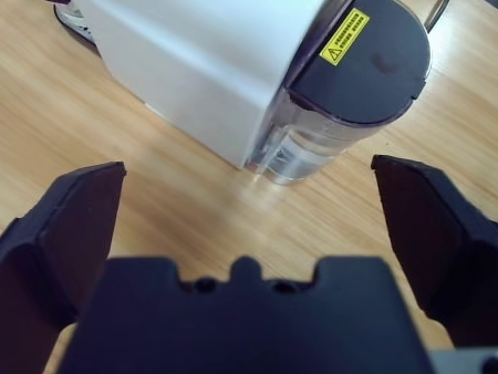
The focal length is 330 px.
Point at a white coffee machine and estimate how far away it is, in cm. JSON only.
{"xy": [215, 1], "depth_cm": 17.4}
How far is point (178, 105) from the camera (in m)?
0.301
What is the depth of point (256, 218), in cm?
34.4
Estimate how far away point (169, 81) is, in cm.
26.9
